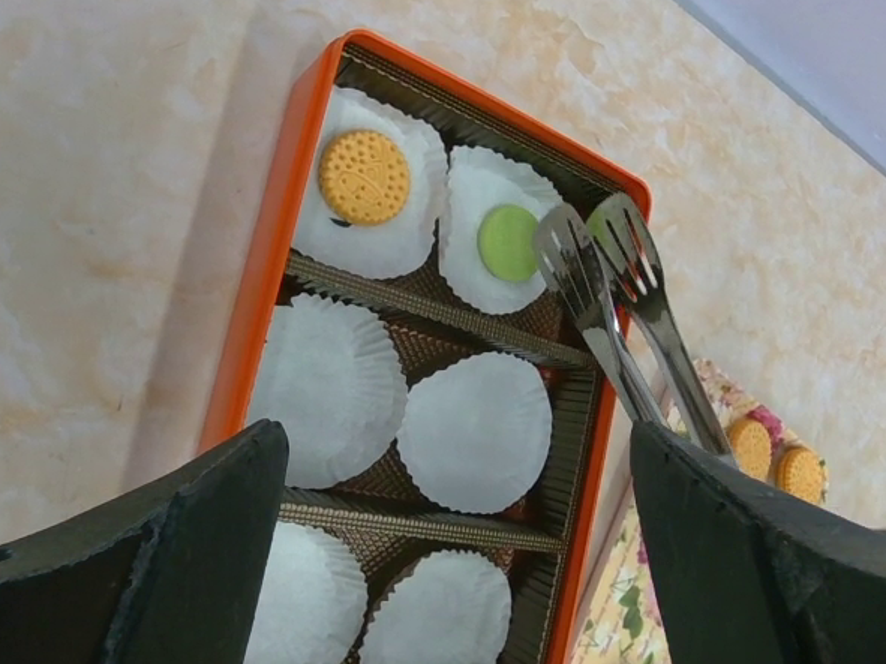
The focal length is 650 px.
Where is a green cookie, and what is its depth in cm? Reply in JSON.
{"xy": [507, 242], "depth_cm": 38.0}
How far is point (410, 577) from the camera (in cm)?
33.5
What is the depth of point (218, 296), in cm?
30.7
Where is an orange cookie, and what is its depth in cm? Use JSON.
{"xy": [363, 176], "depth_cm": 32.9}
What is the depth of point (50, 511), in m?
0.27
